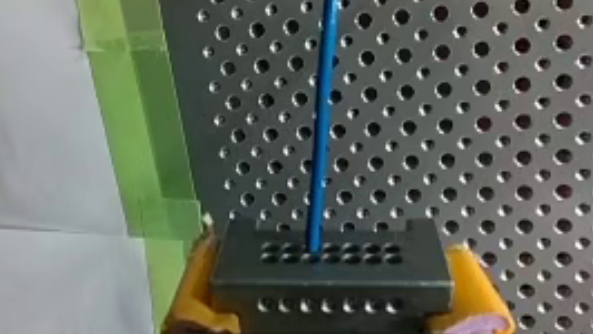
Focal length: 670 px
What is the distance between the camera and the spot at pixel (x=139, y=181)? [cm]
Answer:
Around 42.2 cm.
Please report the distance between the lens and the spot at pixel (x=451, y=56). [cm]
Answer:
It's about 35.2 cm away.
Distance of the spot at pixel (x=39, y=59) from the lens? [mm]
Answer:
Roughly 414 mm.
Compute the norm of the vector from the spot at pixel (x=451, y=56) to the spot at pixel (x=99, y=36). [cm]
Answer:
About 20.3 cm.
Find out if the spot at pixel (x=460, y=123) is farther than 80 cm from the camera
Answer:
no
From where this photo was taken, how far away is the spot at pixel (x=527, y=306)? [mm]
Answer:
Its depth is about 386 mm.
